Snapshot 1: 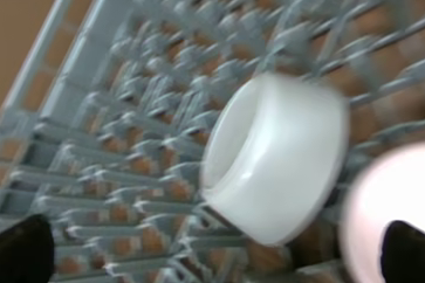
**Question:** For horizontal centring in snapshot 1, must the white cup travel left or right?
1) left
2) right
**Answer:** 1

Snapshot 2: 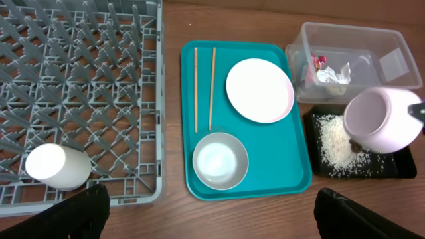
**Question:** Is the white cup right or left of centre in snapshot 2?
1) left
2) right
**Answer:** 1

